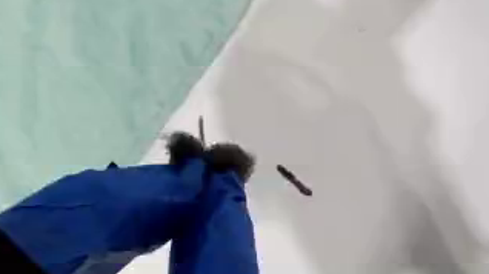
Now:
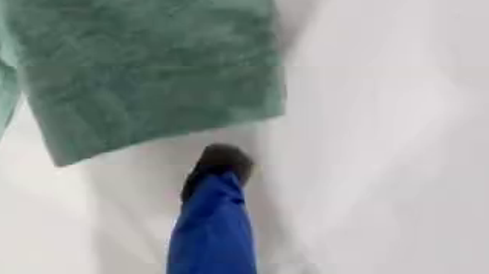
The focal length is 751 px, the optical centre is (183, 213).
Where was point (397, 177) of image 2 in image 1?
out of view
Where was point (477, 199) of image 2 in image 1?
out of view
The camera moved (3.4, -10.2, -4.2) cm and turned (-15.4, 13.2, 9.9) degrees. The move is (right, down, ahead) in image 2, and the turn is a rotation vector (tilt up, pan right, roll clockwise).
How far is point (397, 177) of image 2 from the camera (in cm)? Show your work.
In image 1: out of view, so can't triangulate
Depth by eye ≈ 21.6 cm
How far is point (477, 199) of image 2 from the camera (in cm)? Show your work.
In image 1: out of view, so can't triangulate
Depth by eye ≈ 21.5 cm
